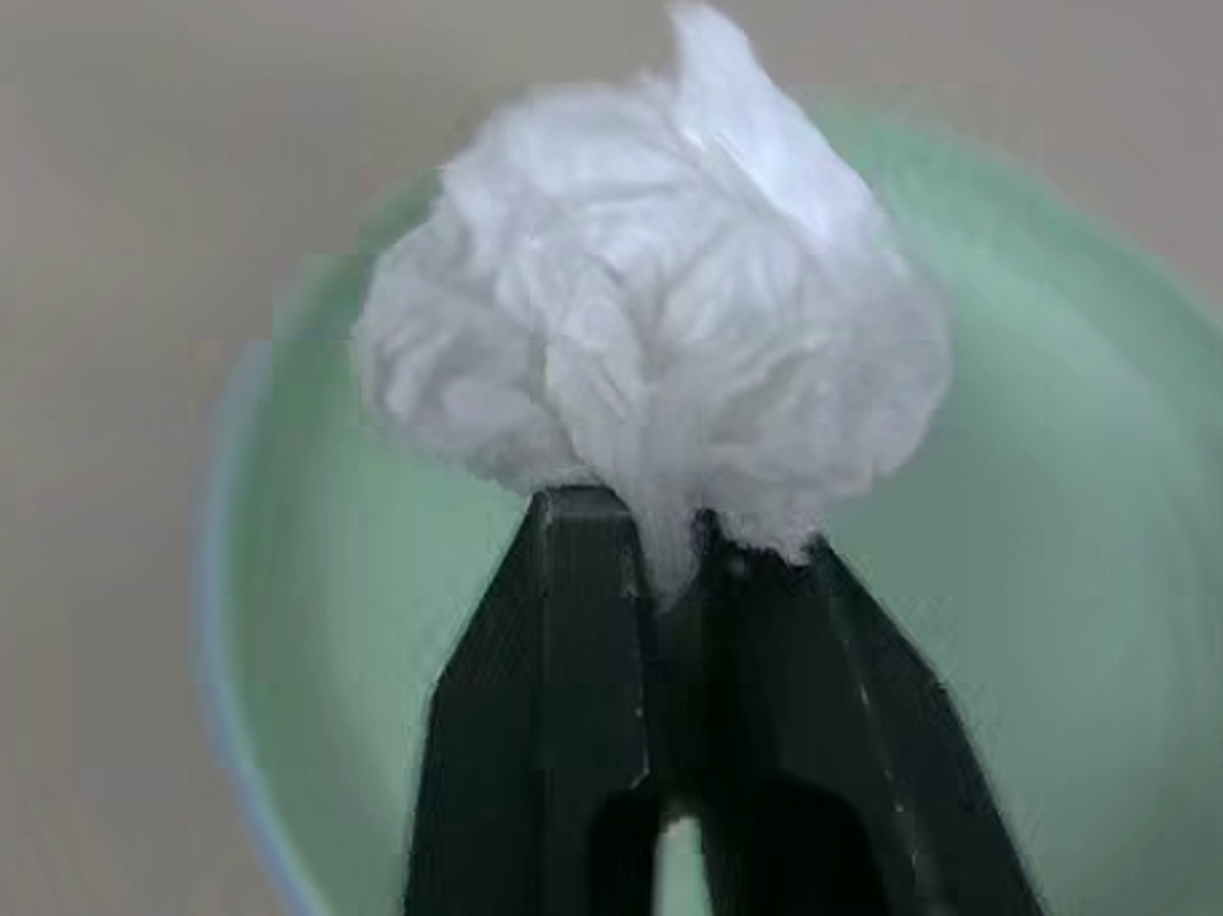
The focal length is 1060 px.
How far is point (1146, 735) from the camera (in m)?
0.190
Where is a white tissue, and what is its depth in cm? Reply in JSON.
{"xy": [656, 301], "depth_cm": 9.0}
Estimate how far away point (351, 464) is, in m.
0.192
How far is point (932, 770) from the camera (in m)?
0.065
